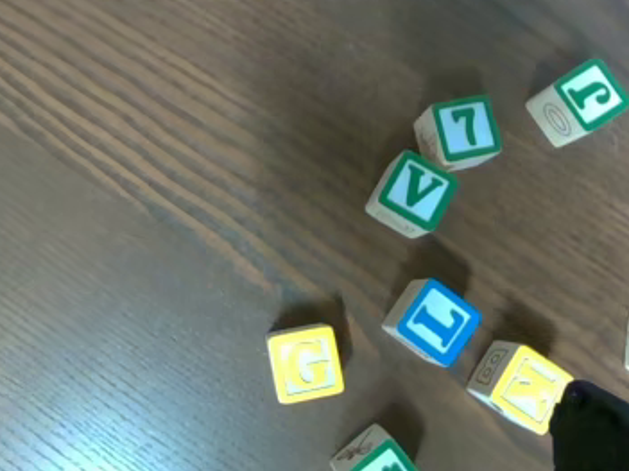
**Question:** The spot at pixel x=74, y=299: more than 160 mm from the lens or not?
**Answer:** Yes.

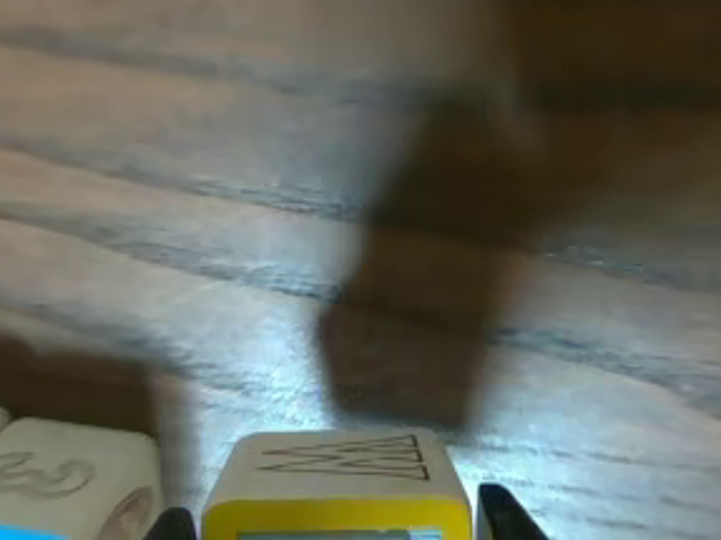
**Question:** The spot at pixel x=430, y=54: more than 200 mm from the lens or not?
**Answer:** No.

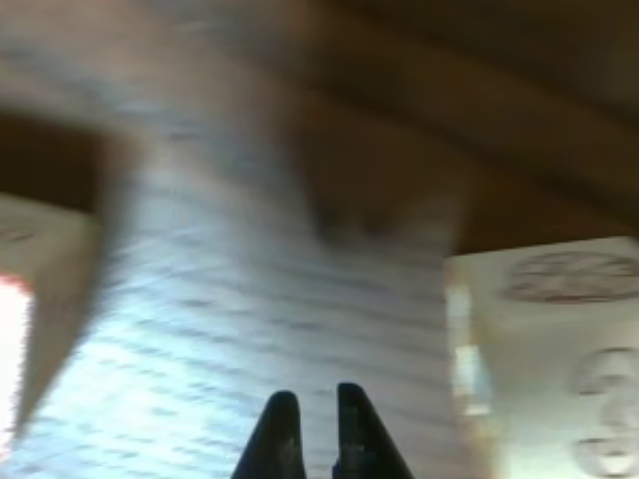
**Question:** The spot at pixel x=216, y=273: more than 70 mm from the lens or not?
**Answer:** Yes.

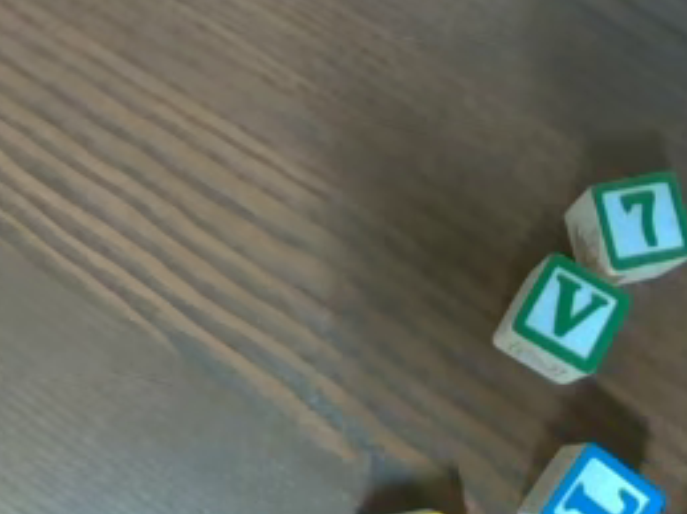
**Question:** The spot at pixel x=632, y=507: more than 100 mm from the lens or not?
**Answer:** Yes.

